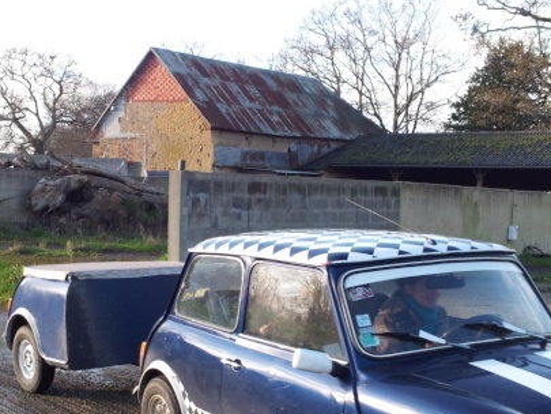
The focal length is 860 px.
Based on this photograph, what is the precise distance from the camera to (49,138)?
60.6 meters

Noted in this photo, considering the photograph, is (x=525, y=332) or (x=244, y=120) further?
(x=244, y=120)

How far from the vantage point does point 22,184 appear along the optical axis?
24.0m

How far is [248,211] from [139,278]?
22.7 feet

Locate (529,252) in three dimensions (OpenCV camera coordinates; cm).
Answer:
(643, 117, 2230)

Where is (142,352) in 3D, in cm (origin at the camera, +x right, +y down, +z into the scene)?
(-96, 104, 609)

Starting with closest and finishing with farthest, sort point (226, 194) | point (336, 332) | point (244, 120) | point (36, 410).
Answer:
1. point (336, 332)
2. point (36, 410)
3. point (226, 194)
4. point (244, 120)

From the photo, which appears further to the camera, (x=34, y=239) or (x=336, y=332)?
(x=34, y=239)

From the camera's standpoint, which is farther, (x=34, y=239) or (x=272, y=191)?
(x=34, y=239)

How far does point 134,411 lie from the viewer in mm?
7138

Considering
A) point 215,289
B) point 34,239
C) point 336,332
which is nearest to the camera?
point 336,332

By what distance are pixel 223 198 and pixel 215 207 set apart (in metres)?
0.23

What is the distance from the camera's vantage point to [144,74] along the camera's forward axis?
121ft

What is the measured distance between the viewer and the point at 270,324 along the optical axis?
16.2ft

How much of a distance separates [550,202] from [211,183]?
42.8 feet

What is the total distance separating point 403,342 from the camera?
4.40 metres

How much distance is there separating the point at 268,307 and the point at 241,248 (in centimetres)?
52

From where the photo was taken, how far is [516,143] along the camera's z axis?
35.8m

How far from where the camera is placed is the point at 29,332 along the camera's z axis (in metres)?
7.58

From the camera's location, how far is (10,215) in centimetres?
2376

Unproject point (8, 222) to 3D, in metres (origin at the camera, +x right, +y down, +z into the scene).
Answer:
(-7.49, 0.43, 23.78)

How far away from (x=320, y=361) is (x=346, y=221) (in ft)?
39.6

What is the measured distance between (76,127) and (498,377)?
199 ft
